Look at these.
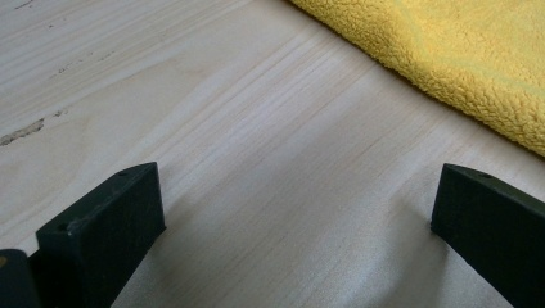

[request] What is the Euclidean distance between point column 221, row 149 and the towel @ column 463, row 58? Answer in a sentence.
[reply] Going straight from point column 221, row 149 to the towel @ column 463, row 58 covers 4.4 inches.
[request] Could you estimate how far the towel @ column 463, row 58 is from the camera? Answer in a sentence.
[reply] Along the camera's viewing axis, the towel @ column 463, row 58 is 4.8 inches out.
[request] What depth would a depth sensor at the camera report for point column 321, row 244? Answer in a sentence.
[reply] Point column 321, row 244 has a depth from the camera of 3.7 inches.
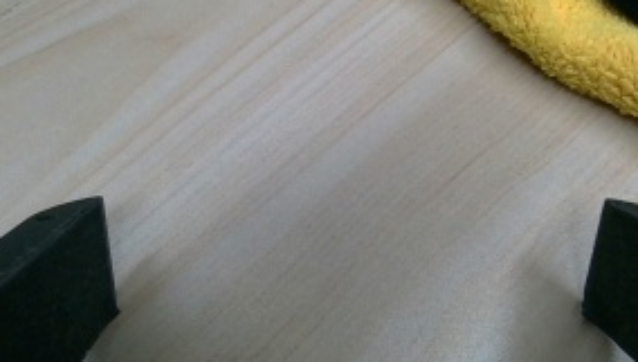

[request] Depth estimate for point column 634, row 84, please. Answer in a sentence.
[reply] The distance from the camera to point column 634, row 84 is 4.5 inches.
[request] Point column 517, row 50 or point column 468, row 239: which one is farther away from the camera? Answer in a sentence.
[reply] Of the pair point column 517, row 50 and point column 468, row 239, the one farther out is point column 517, row 50.
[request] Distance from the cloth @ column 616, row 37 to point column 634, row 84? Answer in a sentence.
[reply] Point column 634, row 84 and the cloth @ column 616, row 37 sit about 0.5 inches from each other.
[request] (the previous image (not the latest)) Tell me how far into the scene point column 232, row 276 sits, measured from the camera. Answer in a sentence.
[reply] The depth of point column 232, row 276 is 3.5 inches.
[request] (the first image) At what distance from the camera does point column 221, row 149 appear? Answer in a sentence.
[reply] The camera sees point column 221, row 149 at a depth of 4.3 inches.
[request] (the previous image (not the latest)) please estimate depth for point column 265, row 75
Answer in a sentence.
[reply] From the lens, point column 265, row 75 is about 5.0 inches away.
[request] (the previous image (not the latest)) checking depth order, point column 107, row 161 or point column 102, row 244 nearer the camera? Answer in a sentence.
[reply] Between point column 107, row 161 and point column 102, row 244, the one closer to the camera is point column 102, row 244.
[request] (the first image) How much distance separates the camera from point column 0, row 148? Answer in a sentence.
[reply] Point column 0, row 148 lies at roughly 4.3 inches from the camera.
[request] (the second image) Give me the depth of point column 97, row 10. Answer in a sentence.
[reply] The picture puts point column 97, row 10 at a depth of 5.2 inches.
